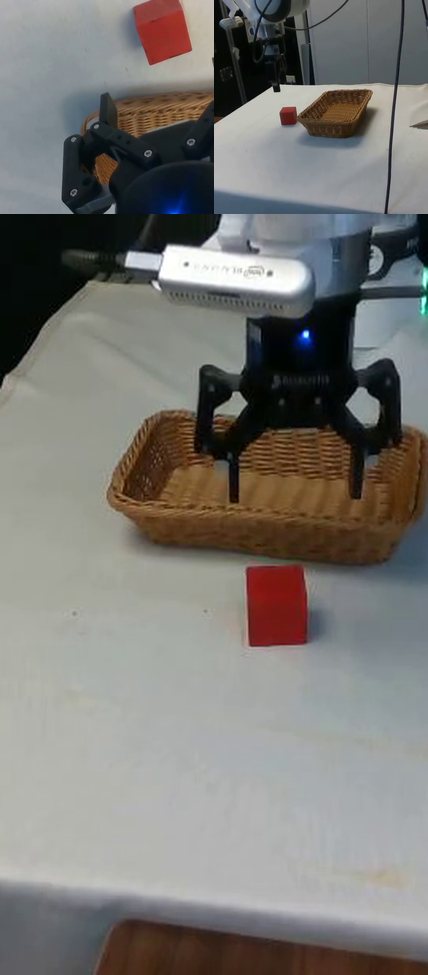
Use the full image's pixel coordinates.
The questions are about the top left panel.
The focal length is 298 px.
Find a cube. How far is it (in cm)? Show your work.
Pixel: (162, 29)
Edges: (139, 36), (185, 21)
Size in pixels = sqrt((185 - 139)^2 + (36 - 21)^2) = 48 px
True size ≈ 4.7 cm
Depth = focal length * true size / size in pixels = 298 * 4.7 / 48 = 29.2 cm
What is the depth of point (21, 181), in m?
0.535
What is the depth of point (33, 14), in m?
0.340
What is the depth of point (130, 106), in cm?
37.1
